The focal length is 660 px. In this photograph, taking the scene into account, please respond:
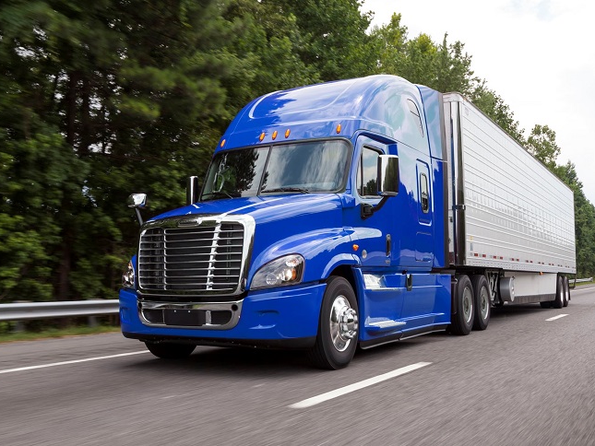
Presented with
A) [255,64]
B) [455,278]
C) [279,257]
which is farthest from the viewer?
[255,64]

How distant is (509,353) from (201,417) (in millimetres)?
5171

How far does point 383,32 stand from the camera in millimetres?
53426

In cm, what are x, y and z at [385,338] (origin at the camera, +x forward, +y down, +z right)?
(784, 138, 105)

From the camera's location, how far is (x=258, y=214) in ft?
21.1

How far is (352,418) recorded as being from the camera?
4.62 m

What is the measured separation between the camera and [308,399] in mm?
5274

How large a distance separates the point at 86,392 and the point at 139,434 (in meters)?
1.70

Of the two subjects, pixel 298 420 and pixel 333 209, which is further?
pixel 333 209

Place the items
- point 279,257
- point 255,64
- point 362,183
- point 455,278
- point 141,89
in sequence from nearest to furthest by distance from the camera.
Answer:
point 279,257 < point 362,183 < point 455,278 < point 141,89 < point 255,64

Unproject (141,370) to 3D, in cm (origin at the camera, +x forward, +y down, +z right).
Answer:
(680, 153, -162)

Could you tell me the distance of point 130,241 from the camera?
600 inches

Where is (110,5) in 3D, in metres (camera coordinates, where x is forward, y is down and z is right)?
(12.10, -4.03, -3.46)

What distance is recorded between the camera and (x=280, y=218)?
6.51m

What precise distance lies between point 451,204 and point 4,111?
784 centimetres

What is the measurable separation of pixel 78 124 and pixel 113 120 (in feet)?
2.51

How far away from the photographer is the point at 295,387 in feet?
19.1

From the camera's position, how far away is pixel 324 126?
7.78m

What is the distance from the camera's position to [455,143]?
10984 millimetres

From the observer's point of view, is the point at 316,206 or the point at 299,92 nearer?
the point at 316,206

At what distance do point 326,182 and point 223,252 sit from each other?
5.39ft

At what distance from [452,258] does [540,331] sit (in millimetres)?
2473

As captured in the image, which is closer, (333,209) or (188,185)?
(333,209)
